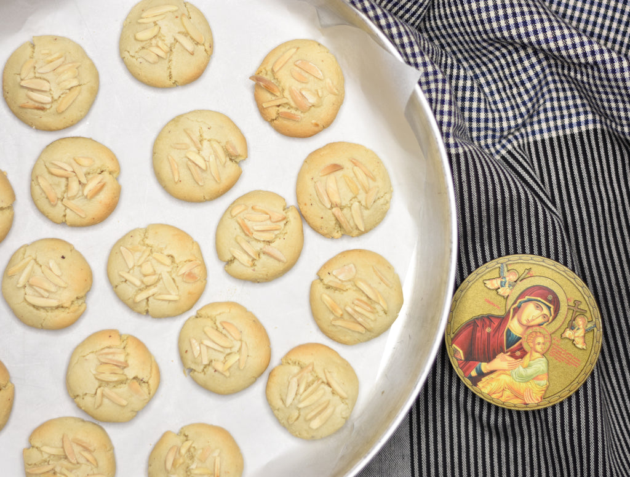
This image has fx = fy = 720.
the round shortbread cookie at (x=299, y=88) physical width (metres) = 0.057
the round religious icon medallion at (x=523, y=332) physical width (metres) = 0.098
